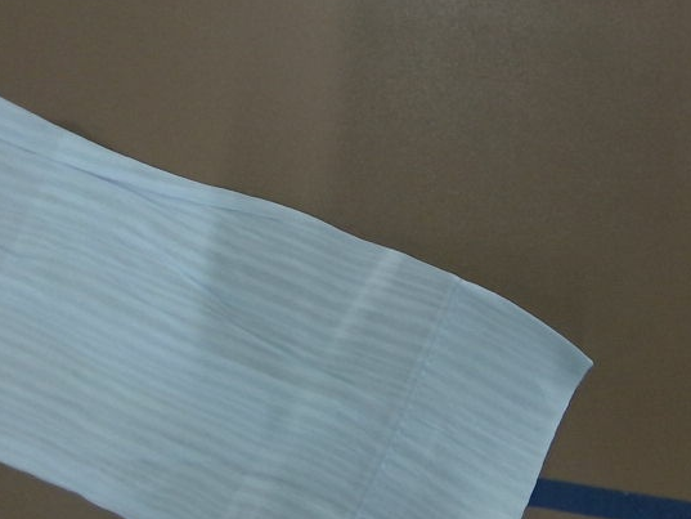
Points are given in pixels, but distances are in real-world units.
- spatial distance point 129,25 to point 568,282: 18 centimetres.
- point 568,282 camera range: 20 centimetres.
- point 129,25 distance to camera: 22 centimetres.
